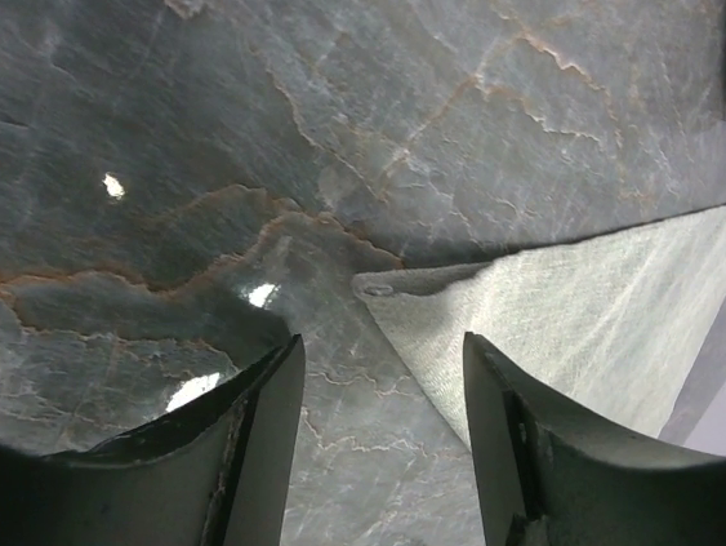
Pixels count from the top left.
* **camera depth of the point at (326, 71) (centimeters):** 12.5
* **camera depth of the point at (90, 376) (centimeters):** 11.9
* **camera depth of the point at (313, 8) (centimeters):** 11.6
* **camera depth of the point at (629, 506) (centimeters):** 4.8
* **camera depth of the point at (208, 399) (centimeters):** 9.7
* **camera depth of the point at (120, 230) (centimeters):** 11.0
